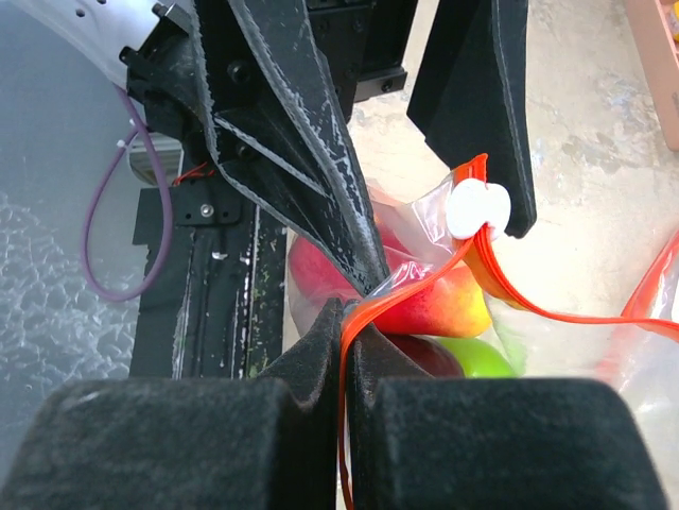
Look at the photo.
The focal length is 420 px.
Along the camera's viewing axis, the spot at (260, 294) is 16 in out.
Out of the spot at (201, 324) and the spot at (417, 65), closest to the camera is the spot at (201, 324).
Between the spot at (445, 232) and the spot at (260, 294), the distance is 13 in.
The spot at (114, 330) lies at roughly 16 in from the camera.
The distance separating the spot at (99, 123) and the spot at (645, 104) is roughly 24 in.
